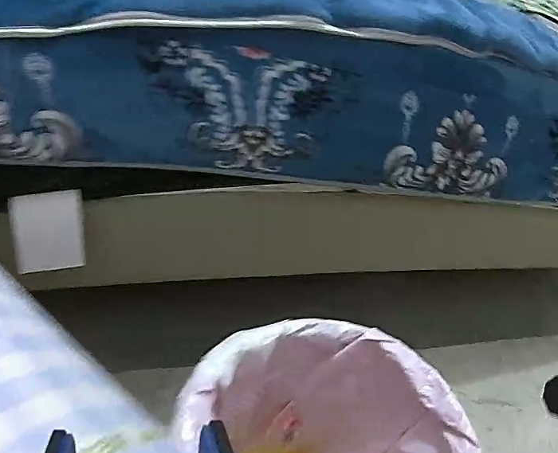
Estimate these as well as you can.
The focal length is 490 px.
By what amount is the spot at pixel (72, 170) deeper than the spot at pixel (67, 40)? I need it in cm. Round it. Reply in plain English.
The distance from the camera to the spot at pixel (72, 170) minus the distance to the spot at pixel (67, 40) comes out to 11 centimetres.

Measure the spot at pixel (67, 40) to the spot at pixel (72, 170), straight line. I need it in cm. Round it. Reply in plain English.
A straight line from the spot at pixel (67, 40) to the spot at pixel (72, 170) would be 17 centimetres long.

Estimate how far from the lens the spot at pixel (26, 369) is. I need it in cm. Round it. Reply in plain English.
The spot at pixel (26, 369) has a depth from the camera of 20 centimetres.

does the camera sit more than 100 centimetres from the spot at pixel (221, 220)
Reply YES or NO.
NO

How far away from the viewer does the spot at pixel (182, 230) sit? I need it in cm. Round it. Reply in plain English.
The camera depth at the spot at pixel (182, 230) is 63 centimetres.

